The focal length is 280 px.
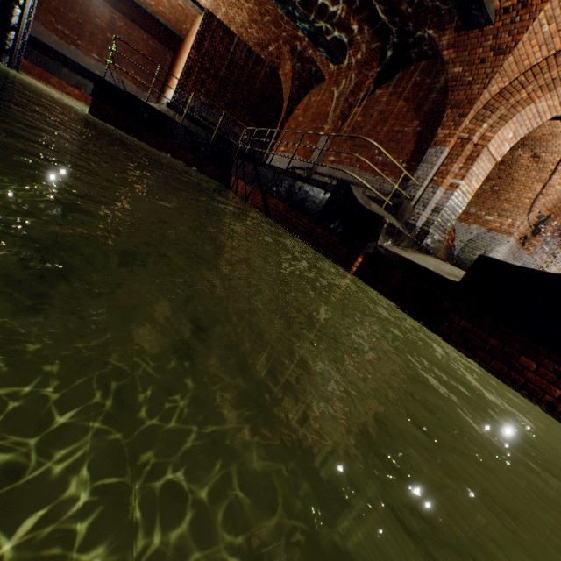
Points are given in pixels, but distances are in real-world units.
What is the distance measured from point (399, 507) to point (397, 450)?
2.03 ft

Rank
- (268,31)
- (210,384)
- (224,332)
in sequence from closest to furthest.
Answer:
(210,384), (224,332), (268,31)

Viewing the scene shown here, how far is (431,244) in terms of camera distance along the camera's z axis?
672 centimetres

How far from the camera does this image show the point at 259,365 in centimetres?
649

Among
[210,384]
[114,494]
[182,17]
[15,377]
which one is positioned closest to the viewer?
[114,494]

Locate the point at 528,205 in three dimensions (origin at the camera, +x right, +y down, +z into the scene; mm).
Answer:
(8318, -2517, 9422)

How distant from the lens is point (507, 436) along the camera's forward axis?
9.46 ft

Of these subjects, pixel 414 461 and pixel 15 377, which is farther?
pixel 15 377

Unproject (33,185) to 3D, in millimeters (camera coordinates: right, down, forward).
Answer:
(-9917, -3822, 11273)

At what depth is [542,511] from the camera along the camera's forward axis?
2561 mm

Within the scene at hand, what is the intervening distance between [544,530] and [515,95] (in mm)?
7347

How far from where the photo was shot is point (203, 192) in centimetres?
1202

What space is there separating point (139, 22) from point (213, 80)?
33.5 ft

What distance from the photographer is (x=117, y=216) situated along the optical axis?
11.0 m

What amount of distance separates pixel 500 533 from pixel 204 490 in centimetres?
370

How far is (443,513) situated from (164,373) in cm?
525

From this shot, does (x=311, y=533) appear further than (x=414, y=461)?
Yes

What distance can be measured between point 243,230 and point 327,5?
6.70 meters

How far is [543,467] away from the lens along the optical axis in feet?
8.63

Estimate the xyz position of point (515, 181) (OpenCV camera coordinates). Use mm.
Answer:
(8089, -3389, 9641)

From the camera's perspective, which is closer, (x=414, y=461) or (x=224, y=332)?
(x=414, y=461)

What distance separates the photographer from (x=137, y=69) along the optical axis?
18.5 metres

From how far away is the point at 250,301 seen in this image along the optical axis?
7609mm
